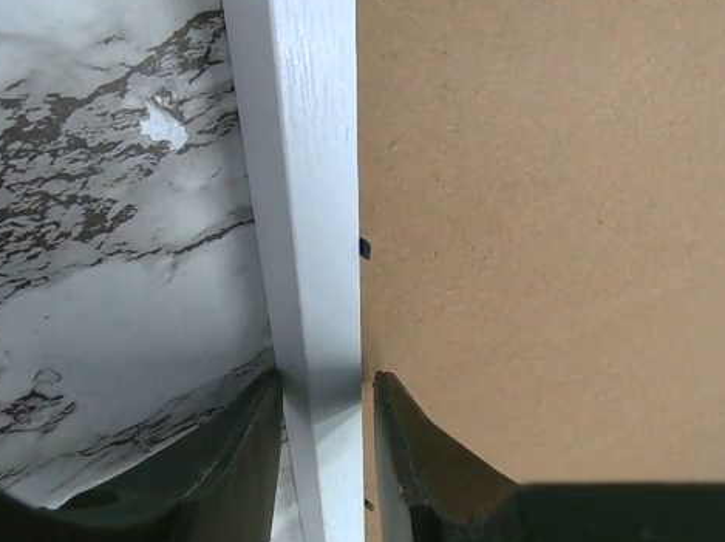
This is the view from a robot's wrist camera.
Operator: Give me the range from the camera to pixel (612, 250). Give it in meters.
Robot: approx. 0.205m
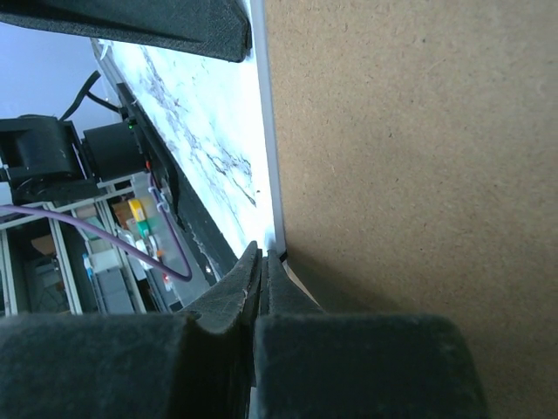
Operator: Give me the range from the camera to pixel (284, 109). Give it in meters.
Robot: approx. 0.123m
